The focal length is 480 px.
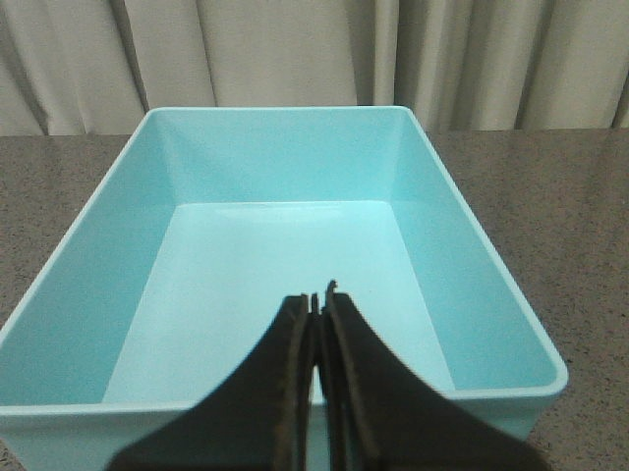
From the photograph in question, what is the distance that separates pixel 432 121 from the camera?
67.6 centimetres

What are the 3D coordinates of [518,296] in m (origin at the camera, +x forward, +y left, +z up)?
(0.230, -0.096, -0.040)

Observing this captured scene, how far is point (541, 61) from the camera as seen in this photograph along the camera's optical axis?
654 millimetres

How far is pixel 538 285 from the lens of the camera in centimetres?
39.3

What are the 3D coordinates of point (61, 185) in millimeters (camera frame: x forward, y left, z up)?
(525, 274, 30)

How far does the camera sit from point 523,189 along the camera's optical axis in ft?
1.720

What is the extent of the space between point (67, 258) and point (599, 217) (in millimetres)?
466

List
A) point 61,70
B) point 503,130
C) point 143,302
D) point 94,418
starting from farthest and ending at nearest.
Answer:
1. point 503,130
2. point 61,70
3. point 143,302
4. point 94,418

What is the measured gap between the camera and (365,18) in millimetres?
592

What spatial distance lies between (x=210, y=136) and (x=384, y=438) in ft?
1.371

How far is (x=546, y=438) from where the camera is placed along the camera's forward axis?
0.282 m

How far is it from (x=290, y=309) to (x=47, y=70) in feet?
2.010

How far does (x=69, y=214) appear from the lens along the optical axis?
18.86 inches

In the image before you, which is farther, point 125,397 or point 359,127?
point 359,127

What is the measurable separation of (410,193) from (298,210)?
4.72 inches

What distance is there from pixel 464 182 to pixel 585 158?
0.170 metres

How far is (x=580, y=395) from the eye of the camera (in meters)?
0.305

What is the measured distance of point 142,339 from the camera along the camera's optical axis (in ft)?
1.120

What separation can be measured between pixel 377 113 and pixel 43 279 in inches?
12.10

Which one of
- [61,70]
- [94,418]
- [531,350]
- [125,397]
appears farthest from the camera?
[61,70]

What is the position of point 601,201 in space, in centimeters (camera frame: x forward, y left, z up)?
(50.3, -29.7, 1.2)

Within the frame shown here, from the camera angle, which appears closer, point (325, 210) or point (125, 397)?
point (125, 397)

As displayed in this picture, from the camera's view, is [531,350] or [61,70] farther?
[61,70]
